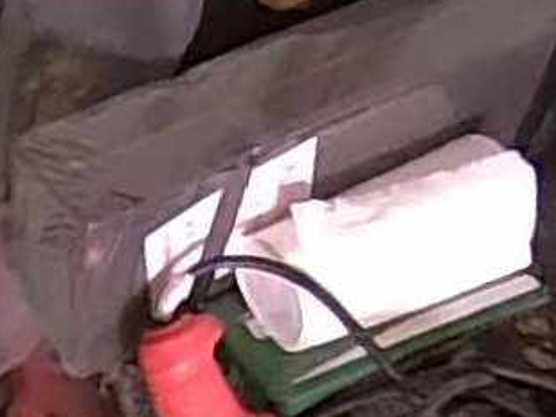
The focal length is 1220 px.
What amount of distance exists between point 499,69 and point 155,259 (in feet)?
0.74

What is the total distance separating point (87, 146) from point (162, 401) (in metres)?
0.13

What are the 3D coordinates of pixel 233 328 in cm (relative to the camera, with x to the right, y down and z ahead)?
(-2.4, 6.5, 66.3)

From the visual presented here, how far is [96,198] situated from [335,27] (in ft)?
0.64

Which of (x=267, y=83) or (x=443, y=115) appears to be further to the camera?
(x=443, y=115)

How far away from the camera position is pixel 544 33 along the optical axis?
69.2 cm

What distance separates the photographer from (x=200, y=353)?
1.958 feet

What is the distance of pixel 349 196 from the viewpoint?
2.117ft

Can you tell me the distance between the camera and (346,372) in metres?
0.65

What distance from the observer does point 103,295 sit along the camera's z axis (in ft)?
2.00

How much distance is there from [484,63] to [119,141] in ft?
0.70

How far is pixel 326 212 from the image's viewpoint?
633mm

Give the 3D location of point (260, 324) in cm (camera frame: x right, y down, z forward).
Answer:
(-1.0, 6.3, 66.2)

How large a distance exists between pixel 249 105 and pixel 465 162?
0.445ft

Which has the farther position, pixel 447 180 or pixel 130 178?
pixel 447 180

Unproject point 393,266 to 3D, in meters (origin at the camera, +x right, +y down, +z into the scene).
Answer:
(0.061, 0.031, 0.655)

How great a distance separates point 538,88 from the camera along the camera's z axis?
718mm

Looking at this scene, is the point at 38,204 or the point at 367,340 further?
the point at 367,340

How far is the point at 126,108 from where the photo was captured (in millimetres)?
606

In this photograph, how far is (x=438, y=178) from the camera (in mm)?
667

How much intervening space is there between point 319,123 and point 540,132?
18.3cm
